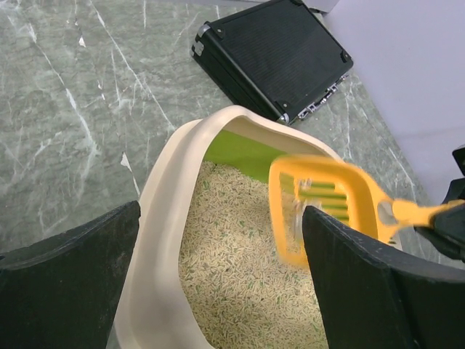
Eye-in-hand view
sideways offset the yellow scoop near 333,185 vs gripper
107 mm right
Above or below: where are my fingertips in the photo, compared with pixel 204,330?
above
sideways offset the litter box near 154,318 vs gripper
51 mm left
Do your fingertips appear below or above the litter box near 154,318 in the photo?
above
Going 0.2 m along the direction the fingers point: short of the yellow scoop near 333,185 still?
no
